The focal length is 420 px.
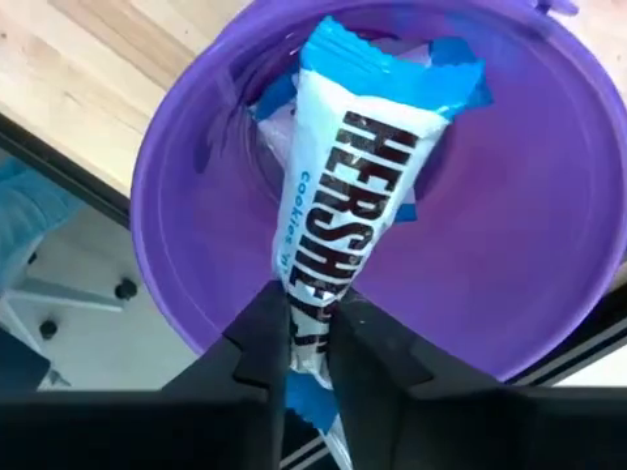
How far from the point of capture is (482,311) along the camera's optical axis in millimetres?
162

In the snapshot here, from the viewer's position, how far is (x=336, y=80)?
6.8 centimetres

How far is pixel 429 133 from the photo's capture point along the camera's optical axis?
0.227ft

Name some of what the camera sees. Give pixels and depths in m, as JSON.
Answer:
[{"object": "purple basket", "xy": [571, 248], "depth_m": 0.135}]

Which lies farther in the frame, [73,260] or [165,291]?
[73,260]

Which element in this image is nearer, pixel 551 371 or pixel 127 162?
pixel 127 162

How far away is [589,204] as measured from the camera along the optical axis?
12.9cm

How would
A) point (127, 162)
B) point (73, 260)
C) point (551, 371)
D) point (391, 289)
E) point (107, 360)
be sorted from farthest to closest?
point (107, 360), point (73, 260), point (551, 371), point (127, 162), point (391, 289)

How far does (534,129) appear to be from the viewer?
0.145 metres

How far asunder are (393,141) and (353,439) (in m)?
0.056

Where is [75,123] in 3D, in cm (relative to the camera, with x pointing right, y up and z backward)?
(-13.3, 6.3, -22.5)

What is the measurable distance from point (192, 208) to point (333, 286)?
0.084m

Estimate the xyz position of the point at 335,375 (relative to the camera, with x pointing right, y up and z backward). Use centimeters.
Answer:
(0.4, -3.0, -9.2)

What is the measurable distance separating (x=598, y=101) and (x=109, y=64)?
209 mm

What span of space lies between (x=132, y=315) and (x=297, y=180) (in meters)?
1.418

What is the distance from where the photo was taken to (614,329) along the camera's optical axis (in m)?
0.267

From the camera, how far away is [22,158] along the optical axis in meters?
0.234

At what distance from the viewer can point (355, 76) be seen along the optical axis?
0.068 meters
